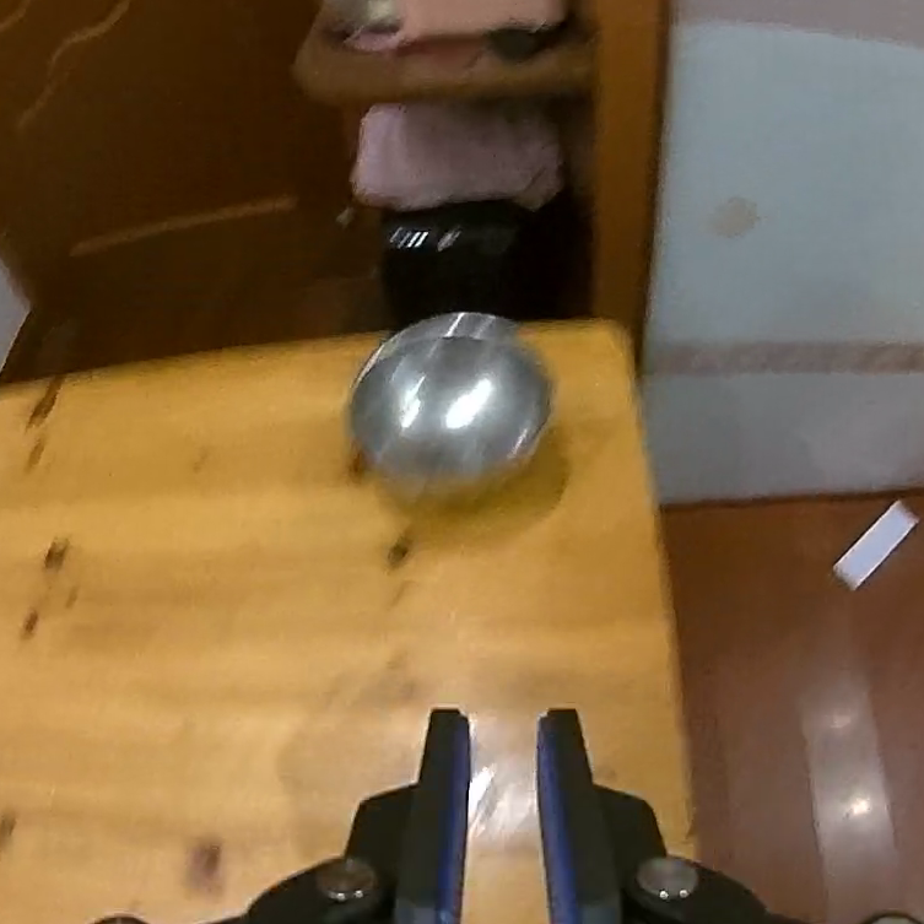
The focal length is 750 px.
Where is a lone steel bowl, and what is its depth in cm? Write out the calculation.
Pixel: (449, 410)
Edges: (349, 438), (545, 371)
Size in pixels = √((545 - 349)² + (438 - 371)²) = 207 px
Actual size ≈ 11.2 cm
Depth = focal length × actual size / size in pixels = 750 × 11.2 / 207 = 40.6 cm
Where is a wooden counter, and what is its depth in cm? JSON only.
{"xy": [204, 674], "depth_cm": 38.6}
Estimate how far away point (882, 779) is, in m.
0.955
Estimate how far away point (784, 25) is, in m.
0.507
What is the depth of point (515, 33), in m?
0.637
